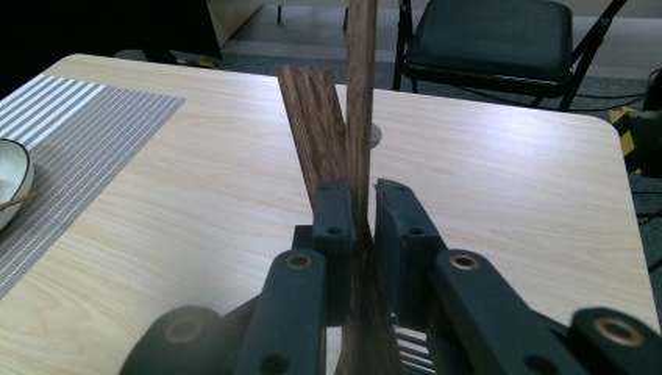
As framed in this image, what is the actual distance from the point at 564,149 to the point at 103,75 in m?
0.623

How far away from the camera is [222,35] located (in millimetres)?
1826

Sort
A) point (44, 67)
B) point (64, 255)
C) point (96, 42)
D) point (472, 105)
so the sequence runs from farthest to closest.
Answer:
point (96, 42), point (44, 67), point (472, 105), point (64, 255)

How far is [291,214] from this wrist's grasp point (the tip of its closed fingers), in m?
0.211

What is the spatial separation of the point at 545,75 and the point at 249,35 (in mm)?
1593

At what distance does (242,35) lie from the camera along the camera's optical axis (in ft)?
6.263

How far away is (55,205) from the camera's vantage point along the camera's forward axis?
0.360m

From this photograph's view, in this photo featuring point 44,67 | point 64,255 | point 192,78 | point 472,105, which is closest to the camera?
point 64,255

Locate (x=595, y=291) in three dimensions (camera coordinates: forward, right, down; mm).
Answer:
(245, 193, 76)

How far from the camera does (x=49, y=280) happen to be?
30.4cm

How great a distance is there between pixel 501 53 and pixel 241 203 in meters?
0.774

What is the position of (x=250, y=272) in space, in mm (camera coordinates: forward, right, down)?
(286, -67, 73)

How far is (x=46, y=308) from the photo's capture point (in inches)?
11.31

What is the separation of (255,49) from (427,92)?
0.968 m

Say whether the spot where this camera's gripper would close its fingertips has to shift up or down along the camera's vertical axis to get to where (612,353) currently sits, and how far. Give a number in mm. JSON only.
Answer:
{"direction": "down", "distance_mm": 18}

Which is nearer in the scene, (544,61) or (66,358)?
(66,358)

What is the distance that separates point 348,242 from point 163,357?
0.041 m

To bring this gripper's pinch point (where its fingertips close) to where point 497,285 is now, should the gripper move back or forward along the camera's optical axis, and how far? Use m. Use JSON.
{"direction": "back", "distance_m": 0.049}

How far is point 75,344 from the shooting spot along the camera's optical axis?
265mm

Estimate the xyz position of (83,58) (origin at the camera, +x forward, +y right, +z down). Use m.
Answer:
(0.564, -0.413, -0.214)

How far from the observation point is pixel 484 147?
341mm

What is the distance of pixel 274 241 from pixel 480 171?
204mm

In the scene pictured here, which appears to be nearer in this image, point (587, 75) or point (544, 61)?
point (544, 61)

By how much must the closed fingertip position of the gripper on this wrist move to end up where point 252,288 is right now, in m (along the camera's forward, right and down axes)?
(0.165, -0.073, 0.077)

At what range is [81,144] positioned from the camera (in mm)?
420

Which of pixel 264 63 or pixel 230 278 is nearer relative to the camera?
pixel 230 278

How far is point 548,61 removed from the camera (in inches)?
30.64
